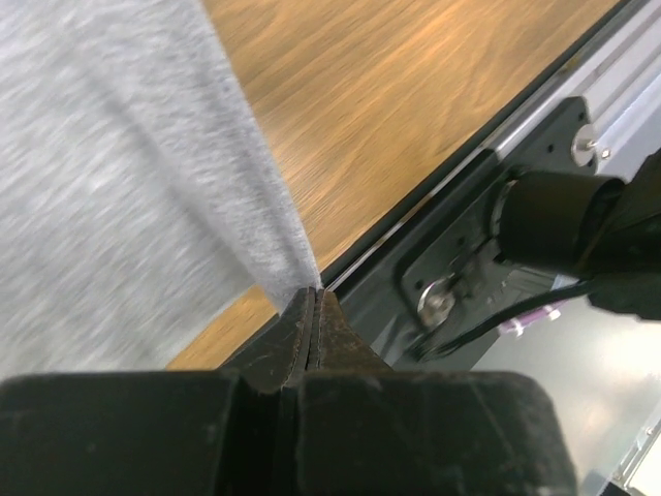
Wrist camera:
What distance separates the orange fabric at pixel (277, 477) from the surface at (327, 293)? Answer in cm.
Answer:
I can't tell, because I don't see any orange fabric.
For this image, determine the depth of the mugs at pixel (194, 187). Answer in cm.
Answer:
I can't find the mugs in this picture.
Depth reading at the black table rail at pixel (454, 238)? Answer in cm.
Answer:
The camera is 24.6 centimetres from the black table rail at pixel (454, 238).
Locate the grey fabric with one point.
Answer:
(124, 186)
